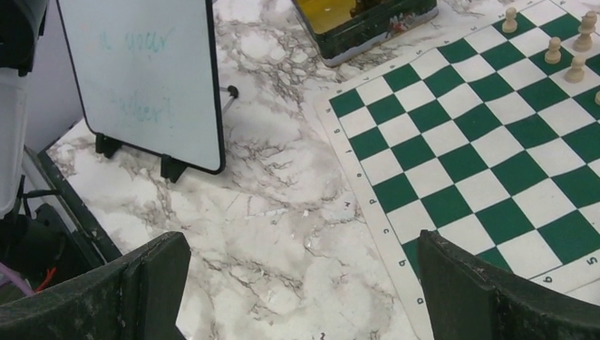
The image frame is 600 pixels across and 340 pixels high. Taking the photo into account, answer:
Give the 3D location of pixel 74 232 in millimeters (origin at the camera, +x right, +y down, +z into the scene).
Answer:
(-304, 85, 537)

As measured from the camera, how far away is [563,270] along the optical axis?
1.002 feet

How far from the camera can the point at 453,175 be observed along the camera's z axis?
1.273 ft

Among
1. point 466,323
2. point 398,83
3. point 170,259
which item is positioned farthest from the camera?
point 398,83

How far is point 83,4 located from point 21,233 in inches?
11.58

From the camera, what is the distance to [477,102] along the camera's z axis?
0.43 metres

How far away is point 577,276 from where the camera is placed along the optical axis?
29.9cm

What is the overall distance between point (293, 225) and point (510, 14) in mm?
350

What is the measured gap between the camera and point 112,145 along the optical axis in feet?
1.98

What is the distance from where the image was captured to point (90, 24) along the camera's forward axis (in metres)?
0.53

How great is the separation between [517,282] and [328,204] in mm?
334

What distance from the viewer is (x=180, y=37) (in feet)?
1.42

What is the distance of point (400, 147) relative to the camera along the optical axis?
0.43 metres

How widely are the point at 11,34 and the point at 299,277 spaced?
0.982ft

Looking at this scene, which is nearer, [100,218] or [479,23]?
[479,23]

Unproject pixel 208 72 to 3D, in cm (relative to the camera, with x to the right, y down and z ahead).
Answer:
(-9.7, -10.2, 42.6)

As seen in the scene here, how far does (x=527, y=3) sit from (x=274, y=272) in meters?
0.45

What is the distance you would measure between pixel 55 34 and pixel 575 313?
2.603 ft

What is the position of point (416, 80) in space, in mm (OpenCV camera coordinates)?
(141, -108, 477)

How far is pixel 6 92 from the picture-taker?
32.8 cm

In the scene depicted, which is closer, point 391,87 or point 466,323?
point 466,323

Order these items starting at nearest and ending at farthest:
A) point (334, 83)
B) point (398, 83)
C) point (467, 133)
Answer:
point (467, 133), point (398, 83), point (334, 83)

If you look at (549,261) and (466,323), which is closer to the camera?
(466,323)
